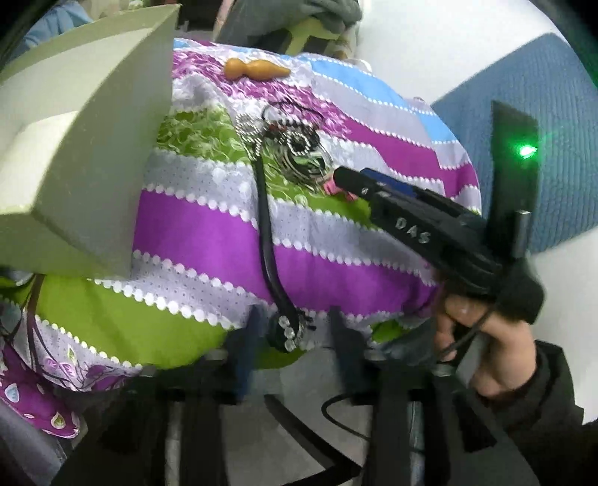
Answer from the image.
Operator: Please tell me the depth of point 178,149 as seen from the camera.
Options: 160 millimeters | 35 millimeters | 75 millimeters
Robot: 160 millimeters
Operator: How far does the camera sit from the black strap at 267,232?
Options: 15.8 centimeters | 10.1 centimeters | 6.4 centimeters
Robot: 15.8 centimeters
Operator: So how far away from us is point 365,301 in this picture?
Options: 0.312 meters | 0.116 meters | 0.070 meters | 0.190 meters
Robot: 0.190 meters
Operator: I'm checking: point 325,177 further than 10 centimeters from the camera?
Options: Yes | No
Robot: Yes
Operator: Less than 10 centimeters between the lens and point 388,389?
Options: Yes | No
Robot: Yes
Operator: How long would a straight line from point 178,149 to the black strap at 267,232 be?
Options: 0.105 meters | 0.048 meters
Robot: 0.105 meters
